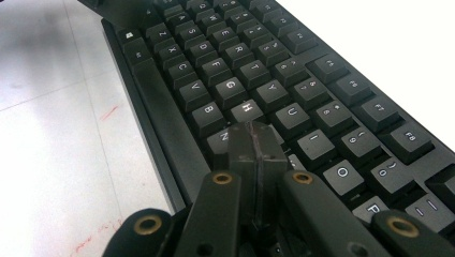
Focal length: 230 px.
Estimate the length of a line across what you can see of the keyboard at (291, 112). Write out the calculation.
Physical size ≈ 16.5 cm
Endpoints: (128, 93), (426, 129)
Apparent size = √((426 − 128)² + (129 − 93)²) = 300 px
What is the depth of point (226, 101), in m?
0.13
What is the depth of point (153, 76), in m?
0.14
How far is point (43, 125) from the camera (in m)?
0.15
